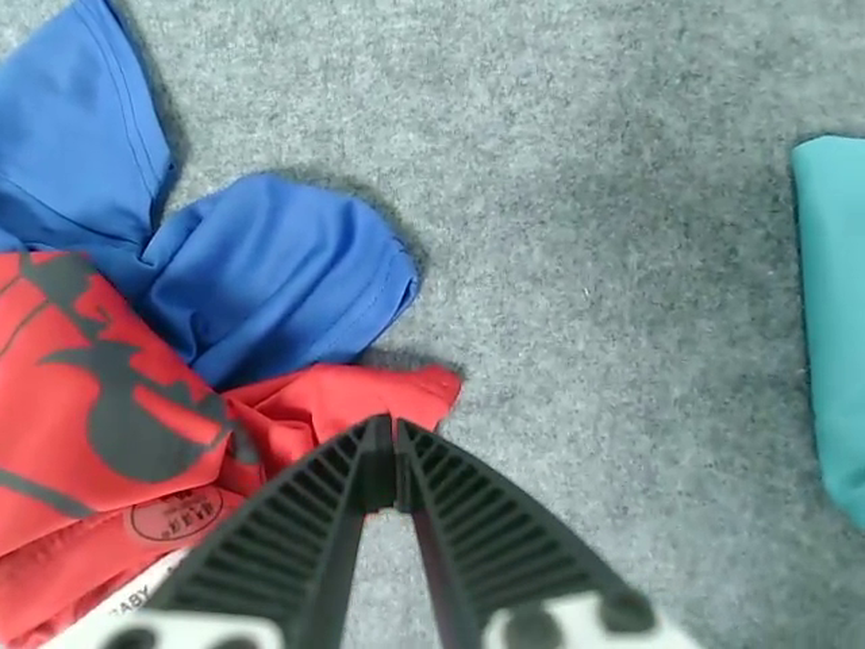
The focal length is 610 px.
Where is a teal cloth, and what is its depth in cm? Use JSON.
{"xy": [827, 162], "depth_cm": 23.4}
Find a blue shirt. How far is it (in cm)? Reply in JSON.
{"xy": [275, 276], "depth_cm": 25.9}
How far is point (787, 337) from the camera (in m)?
0.240
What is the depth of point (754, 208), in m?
0.242
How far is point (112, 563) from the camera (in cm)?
18.4
